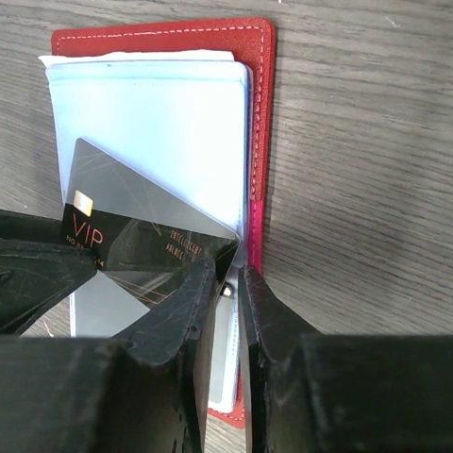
**Which half of a non-mirrored copy of this photo contains the dark VIP-printed card near (x=146, y=233), left or right?**
left

**If the camera had to dodge the dark VIP-printed card near (x=146, y=233), which way should it dodge, left or right?**
right

